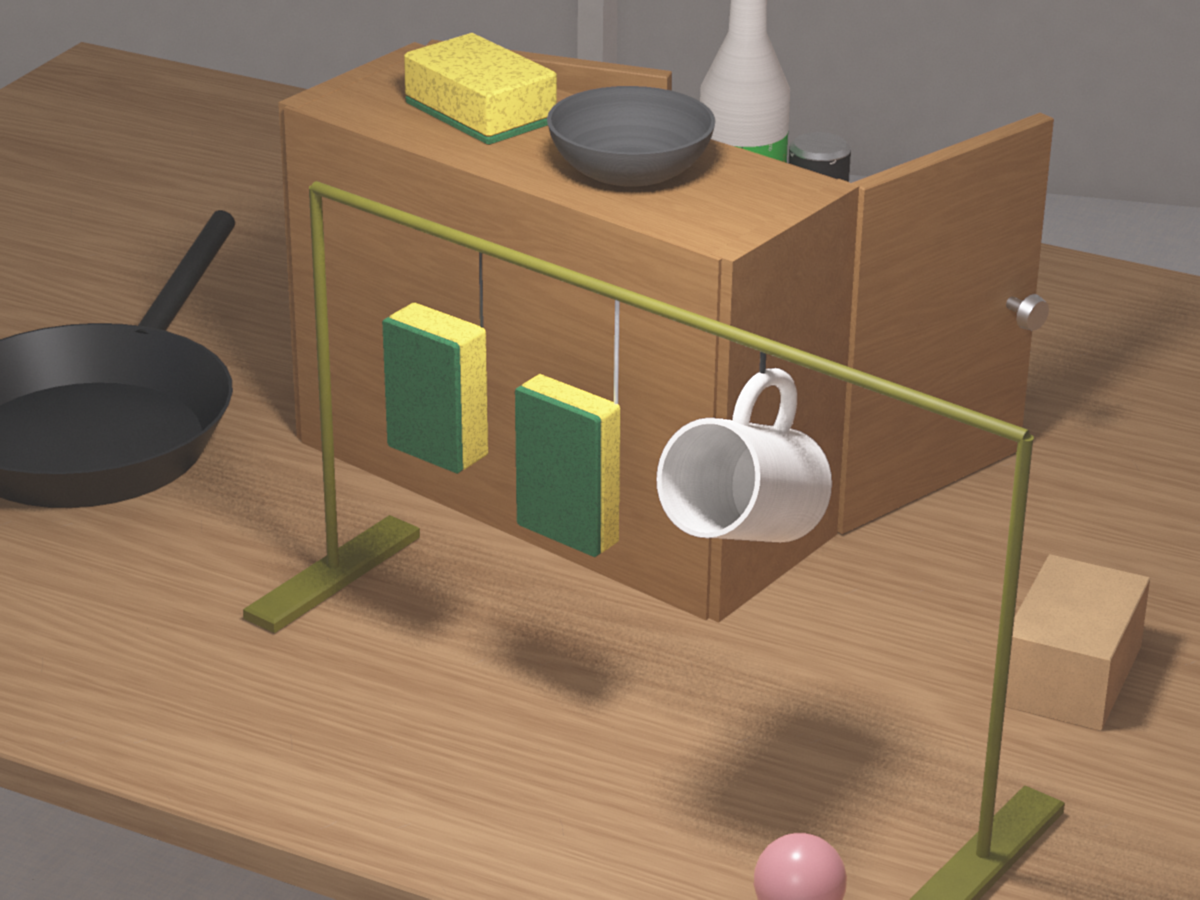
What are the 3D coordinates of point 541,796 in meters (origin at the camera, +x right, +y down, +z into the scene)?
(-0.038, 0.226, 1.778)

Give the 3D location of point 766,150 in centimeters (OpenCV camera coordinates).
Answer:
(14.1, -25.3, 230.5)

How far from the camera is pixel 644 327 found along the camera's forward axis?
1876mm

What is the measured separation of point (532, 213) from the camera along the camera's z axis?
6.232ft

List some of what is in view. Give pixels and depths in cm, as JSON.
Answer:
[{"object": "sponge", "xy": [435, 387], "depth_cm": 179.8}, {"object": "bowl", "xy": [630, 133], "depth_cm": 195.6}]

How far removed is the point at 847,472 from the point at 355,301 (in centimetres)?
39.1

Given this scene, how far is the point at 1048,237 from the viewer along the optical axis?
419.0cm

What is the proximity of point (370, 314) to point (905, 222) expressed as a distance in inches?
16.05

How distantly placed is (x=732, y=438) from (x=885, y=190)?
30.0 cm

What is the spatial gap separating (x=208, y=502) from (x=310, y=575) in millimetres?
149

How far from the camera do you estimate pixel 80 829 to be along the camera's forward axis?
2.929 m

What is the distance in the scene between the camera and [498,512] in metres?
2.049

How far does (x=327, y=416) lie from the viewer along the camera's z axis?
1.922m

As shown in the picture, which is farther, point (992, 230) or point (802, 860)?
point (992, 230)

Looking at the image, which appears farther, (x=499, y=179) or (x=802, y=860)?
(x=499, y=179)

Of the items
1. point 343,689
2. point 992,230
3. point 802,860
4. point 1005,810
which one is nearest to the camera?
point 802,860

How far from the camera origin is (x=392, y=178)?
1.975 meters

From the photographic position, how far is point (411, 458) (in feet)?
6.848
